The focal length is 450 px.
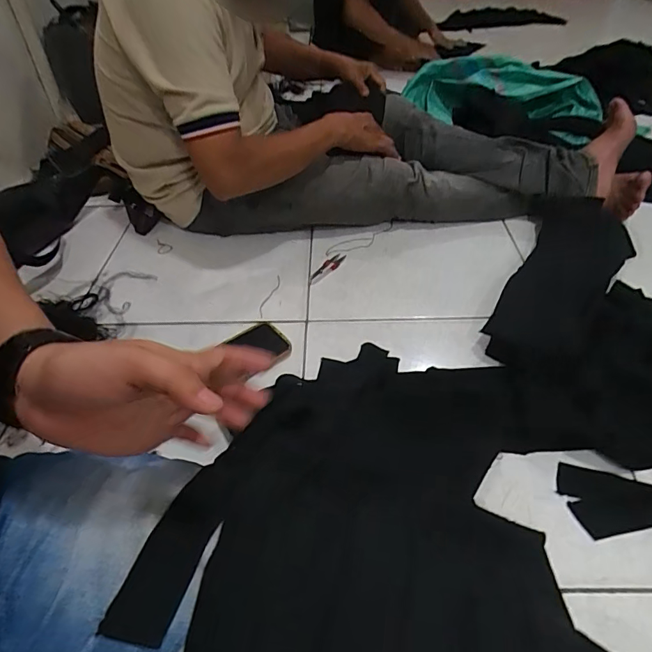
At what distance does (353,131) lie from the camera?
82.9 centimetres

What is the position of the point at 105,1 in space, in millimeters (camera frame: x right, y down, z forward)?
(-325, -478, 668)

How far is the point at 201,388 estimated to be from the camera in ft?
0.85

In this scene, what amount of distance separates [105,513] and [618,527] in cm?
50.7

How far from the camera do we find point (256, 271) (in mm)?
855

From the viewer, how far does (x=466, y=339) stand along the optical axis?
2.248ft

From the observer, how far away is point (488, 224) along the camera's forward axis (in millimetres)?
909

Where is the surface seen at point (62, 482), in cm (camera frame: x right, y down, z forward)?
(-21.0, 12.5, 36.2)

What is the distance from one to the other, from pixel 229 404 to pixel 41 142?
1.14 m

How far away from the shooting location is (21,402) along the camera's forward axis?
10.49 inches

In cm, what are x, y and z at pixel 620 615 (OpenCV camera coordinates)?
(28.0, 27.5, 43.1)

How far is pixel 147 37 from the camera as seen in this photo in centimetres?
67.2

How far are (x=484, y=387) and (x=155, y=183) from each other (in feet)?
2.31

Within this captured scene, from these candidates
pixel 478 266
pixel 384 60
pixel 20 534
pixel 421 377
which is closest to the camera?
pixel 20 534

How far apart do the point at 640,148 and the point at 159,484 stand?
120.1 cm

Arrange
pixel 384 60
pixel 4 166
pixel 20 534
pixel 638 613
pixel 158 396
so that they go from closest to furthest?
1. pixel 158 396
2. pixel 20 534
3. pixel 638 613
4. pixel 4 166
5. pixel 384 60

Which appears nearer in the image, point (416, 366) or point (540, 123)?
point (416, 366)

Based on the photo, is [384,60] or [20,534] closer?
[20,534]

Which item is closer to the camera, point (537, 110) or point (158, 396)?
point (158, 396)

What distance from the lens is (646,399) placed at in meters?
0.55

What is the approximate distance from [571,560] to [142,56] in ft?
2.81

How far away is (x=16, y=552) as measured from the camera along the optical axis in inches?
12.89

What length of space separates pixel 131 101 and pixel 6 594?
735mm
